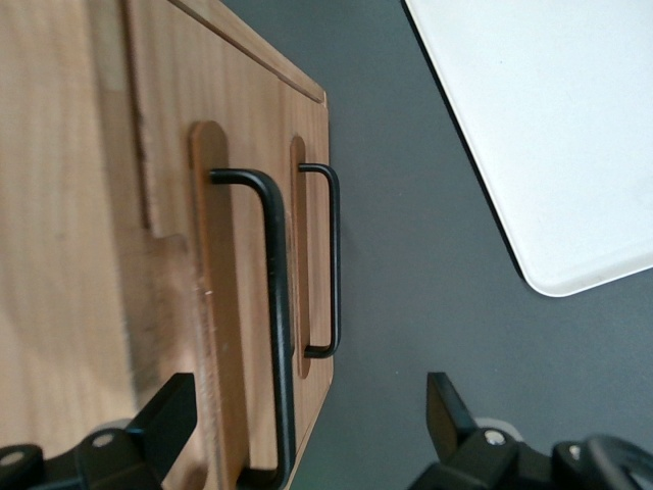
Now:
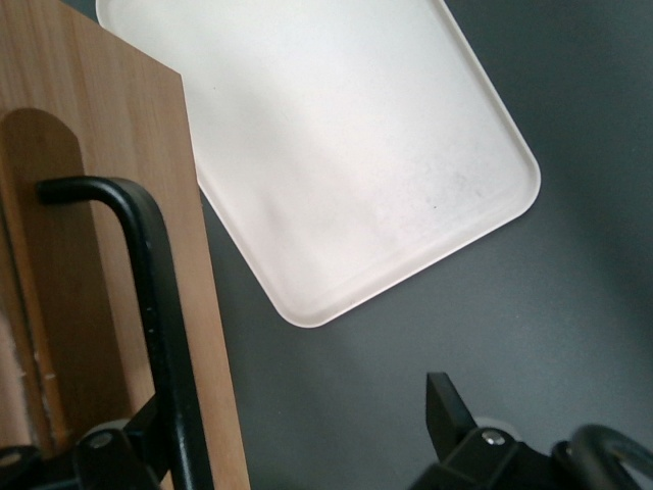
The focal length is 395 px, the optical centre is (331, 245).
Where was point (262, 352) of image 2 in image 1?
[493, 315]
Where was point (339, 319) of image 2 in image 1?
[583, 293]
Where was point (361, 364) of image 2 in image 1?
[591, 337]
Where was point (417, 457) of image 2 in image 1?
[628, 428]
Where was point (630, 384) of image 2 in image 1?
out of view
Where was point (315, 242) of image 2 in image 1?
[573, 219]
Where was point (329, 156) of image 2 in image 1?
[607, 139]
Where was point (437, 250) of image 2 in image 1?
out of view
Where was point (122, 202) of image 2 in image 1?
moved
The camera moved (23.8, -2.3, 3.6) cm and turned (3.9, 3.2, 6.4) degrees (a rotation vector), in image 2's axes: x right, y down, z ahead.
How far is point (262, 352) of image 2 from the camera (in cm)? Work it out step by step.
In image 1: (493, 315)
Lens distortion: small
Corrected for the turn = (493, 315) rotated by (-3.9, -3.2, -6.4) degrees = (478, 324)
Shift in x = 478 - 262 = 216 px
Pixels from centre = 478 - 331 = 147 px
Depth = (focal length * move right - pixels from centre * move ahead) / shift = (395 * 23.8 - 147 * 3.6) / 216 = (9401 - 529.2) / 216 = 8871.8 / 216 = 41.1 cm
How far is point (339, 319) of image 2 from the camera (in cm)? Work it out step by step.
In image 1: (583, 293)
Lens distortion: small
Corrected for the turn = (583, 293) rotated by (-3.9, -3.2, -6.4) degrees = (560, 292)
Shift in x = 560 - 339 = 221 px
Pixels from centre = 560 - 331 = 229 px
Depth = (focal length * move right - pixels from centre * move ahead) / shift = (395 * 23.8 - 229 * 3.6) / 221 = (9401 - 824.4) / 221 = 8576.6 / 221 = 38.8 cm
